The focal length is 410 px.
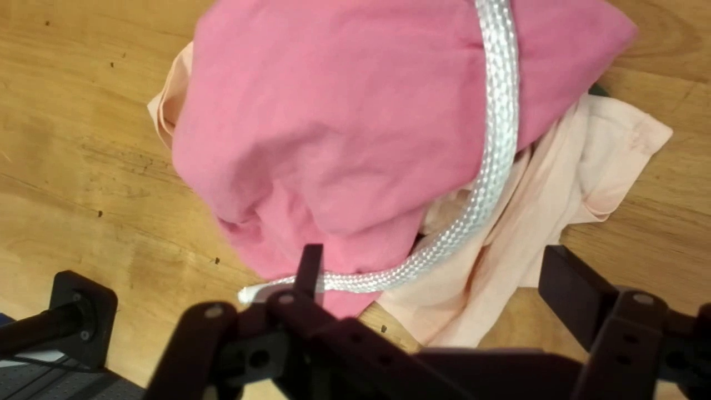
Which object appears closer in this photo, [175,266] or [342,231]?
[342,231]

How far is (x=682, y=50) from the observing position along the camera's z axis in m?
0.256

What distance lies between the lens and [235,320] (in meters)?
0.106

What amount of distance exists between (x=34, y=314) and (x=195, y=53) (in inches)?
15.49

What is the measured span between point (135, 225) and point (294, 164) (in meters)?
0.244

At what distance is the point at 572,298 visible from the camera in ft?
0.453

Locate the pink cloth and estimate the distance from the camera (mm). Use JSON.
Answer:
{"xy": [333, 117], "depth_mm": 190}

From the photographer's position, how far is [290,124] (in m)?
0.197

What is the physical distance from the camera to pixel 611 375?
0.256 feet

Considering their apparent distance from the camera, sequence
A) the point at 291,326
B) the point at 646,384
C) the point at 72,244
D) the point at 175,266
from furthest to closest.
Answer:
the point at 72,244, the point at 175,266, the point at 291,326, the point at 646,384

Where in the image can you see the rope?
[499,145]

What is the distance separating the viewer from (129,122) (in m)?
0.385

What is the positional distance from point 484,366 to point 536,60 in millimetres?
137

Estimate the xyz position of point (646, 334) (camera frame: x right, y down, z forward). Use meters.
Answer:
(0.066, 0.030, 0.093)

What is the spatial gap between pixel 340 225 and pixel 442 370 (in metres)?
0.154

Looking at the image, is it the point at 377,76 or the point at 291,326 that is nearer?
the point at 291,326

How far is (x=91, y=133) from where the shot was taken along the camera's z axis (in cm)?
39.8

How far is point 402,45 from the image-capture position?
7.10 inches

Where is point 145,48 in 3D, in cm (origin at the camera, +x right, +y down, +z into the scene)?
(-19.4, -14.2, 37.5)
